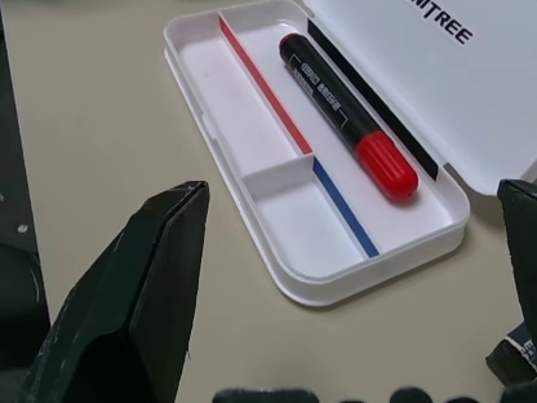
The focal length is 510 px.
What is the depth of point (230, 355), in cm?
17.8
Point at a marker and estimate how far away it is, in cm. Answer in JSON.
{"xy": [358, 131], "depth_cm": 24.0}
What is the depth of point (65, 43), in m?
0.303
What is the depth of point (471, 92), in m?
0.231
